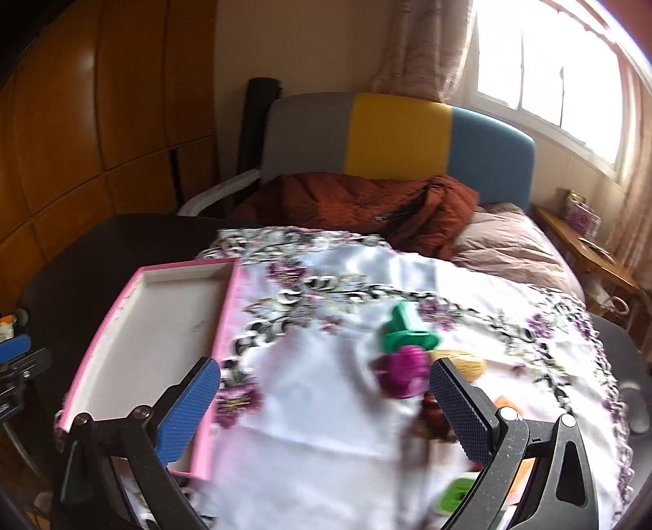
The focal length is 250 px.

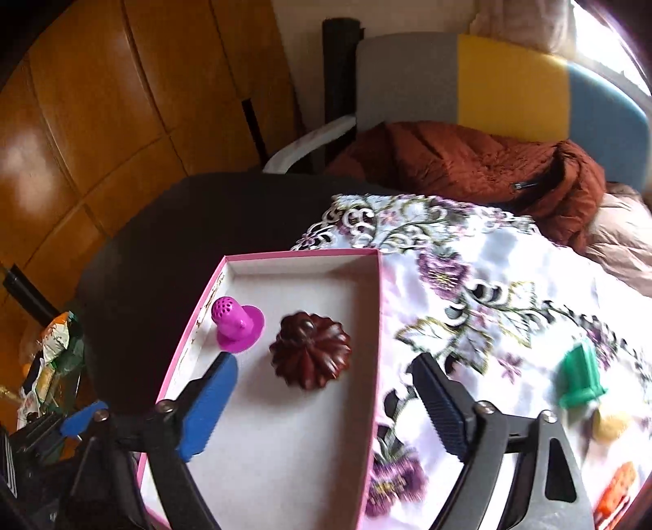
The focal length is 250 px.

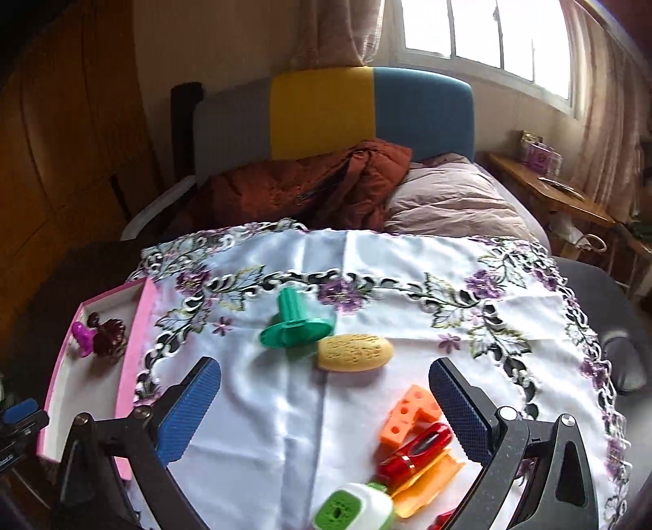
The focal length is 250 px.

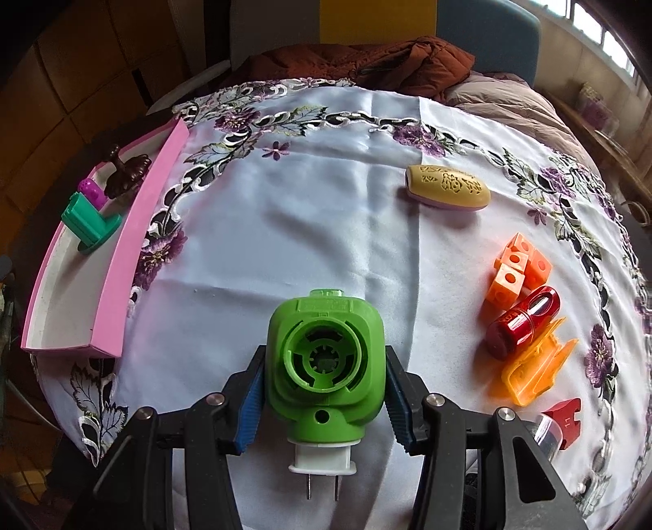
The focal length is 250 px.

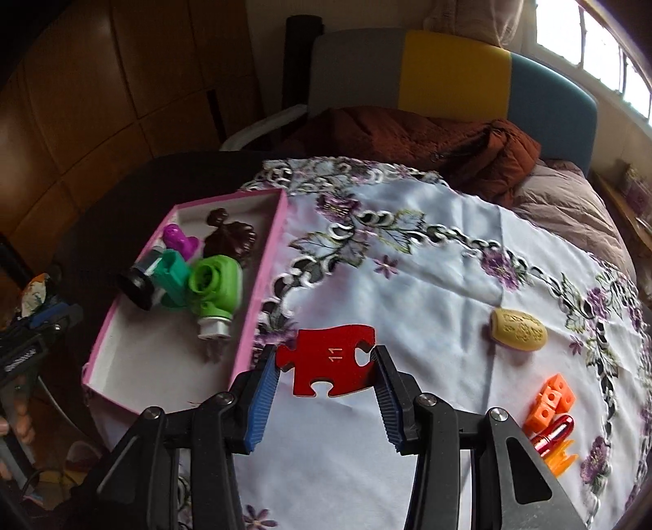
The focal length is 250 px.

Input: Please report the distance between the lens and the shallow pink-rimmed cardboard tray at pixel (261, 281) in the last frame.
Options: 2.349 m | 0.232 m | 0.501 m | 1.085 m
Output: 0.232 m
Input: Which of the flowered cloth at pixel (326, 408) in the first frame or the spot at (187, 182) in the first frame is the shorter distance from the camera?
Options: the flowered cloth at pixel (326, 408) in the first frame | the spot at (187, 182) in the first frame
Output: the flowered cloth at pixel (326, 408) in the first frame
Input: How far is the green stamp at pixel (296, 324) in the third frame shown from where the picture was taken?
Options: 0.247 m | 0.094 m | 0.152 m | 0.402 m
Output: 0.247 m
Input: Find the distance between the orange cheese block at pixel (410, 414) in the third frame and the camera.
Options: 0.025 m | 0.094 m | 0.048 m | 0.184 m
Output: 0.184 m
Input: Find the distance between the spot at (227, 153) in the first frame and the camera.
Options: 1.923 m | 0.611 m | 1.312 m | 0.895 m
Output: 1.312 m
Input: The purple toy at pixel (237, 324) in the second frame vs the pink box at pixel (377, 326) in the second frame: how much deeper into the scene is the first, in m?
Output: 0.032 m
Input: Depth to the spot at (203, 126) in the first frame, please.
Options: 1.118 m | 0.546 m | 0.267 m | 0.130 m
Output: 1.118 m
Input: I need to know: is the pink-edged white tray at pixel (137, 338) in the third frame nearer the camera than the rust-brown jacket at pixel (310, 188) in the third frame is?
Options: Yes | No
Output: Yes
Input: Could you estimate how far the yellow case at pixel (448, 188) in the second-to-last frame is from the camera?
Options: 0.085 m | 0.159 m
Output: 0.159 m
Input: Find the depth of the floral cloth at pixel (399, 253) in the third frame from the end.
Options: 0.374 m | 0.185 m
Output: 0.374 m
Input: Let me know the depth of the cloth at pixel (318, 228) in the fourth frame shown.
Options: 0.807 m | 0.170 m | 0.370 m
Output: 0.170 m
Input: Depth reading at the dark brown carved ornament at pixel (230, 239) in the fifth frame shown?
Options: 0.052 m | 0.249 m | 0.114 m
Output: 0.249 m
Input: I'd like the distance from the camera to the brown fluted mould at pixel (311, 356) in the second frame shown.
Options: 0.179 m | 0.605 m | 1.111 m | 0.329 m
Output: 0.179 m
